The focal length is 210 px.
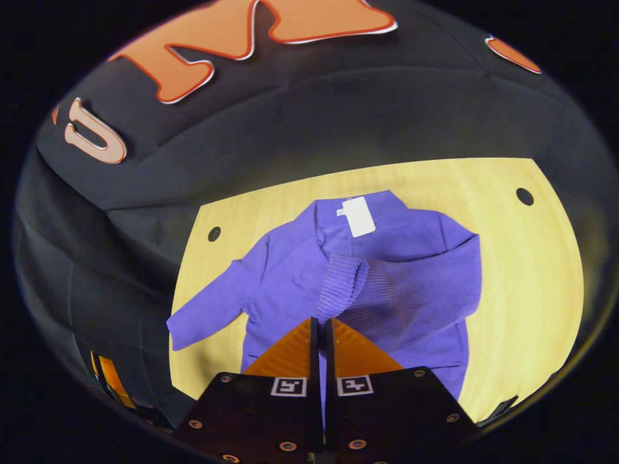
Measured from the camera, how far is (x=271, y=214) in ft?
1.731

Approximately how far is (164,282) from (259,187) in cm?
79.4

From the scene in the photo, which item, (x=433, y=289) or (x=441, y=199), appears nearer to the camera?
(x=433, y=289)

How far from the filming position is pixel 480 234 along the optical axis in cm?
30.5

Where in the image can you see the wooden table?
(532, 283)

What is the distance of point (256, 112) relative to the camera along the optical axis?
0.913 ft

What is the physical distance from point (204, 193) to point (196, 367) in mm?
577

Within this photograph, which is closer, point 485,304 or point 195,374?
point 485,304

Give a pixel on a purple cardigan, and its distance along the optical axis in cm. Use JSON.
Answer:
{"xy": [300, 283], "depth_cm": 39.3}

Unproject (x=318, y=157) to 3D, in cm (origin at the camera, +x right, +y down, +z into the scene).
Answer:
(1.9, -18.9, 43.6)

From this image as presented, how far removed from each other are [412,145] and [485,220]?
0.782 ft

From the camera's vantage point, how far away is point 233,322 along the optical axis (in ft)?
1.340

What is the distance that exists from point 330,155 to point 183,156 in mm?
332

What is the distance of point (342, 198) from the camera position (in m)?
0.453

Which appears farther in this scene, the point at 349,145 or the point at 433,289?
the point at 349,145

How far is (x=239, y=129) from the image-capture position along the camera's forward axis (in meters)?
0.318

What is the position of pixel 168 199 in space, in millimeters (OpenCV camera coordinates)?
(-473, -128, 571)

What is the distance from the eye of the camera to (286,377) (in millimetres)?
70

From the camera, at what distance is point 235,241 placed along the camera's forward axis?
527mm
